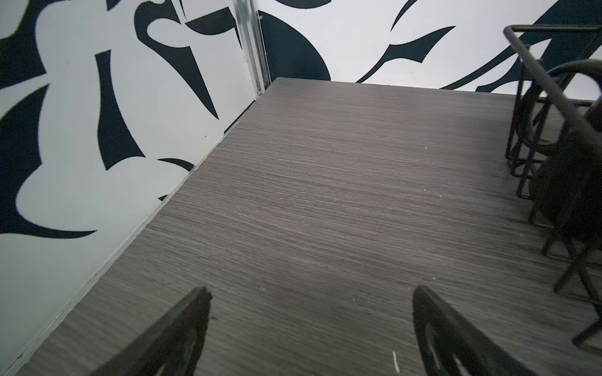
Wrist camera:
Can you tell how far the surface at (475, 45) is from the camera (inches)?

Around 13.3 inches.

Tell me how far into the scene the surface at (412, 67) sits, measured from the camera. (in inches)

Around 15.1 inches.

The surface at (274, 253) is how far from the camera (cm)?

Around 18.9 centimetres.

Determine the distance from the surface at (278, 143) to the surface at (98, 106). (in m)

Around 0.196 metres.

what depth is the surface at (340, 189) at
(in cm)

Around 23.1 centimetres.

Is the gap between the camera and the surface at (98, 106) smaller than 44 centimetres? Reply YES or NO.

YES.

